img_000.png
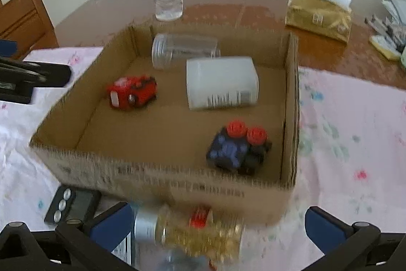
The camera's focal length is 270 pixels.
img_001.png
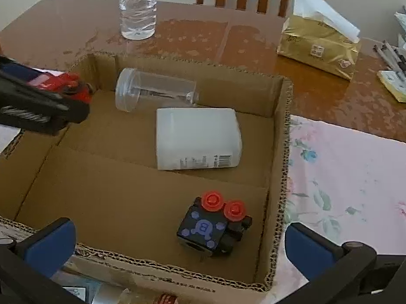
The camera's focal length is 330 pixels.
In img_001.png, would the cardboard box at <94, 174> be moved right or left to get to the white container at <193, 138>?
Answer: right
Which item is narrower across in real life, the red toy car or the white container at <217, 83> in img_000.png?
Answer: the red toy car
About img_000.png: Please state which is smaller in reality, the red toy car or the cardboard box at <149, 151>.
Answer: the red toy car
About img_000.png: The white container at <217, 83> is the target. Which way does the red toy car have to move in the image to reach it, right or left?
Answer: right
